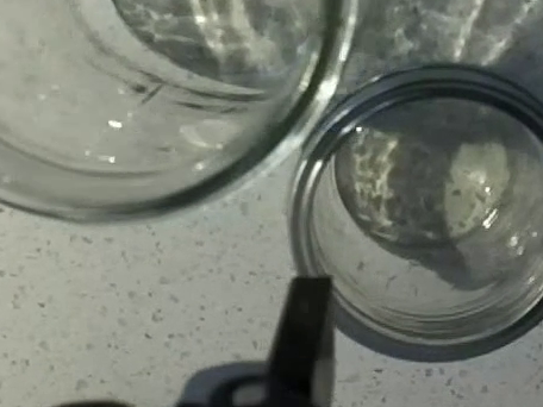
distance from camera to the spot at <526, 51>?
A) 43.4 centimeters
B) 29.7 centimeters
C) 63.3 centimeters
B)
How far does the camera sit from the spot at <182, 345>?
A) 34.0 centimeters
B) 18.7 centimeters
A)
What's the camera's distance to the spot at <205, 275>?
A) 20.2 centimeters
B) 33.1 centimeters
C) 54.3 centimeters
B)
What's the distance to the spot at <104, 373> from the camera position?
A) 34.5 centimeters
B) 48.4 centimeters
A)
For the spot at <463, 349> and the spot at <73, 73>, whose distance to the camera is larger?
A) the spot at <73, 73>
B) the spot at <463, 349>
A)
